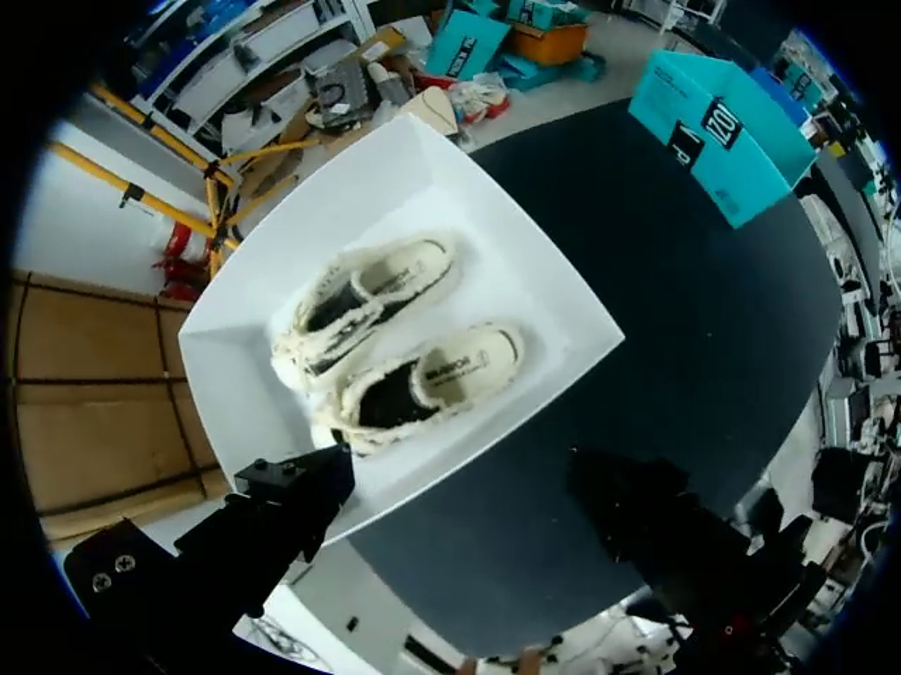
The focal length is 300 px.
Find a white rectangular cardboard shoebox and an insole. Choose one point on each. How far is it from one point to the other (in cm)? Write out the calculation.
White rectangular cardboard shoebox: at (401, 182), depth ~ 31.8 cm
Insole: at (468, 369), depth ~ 30.9 cm
Difference across the image ~ 23.7 cm
Depth difference = 31.8 - 30.9 = 0.9 cm
Distance = sqrt(difference across the image**2 + depth difference**2) = sqrt(23.7**2 + 0.9**2) = 23.7 cm
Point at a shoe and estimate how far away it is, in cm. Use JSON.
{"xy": [408, 263], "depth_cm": 33.2}
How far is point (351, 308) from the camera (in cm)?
29.2
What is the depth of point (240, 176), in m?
1.333
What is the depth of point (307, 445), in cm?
35.3
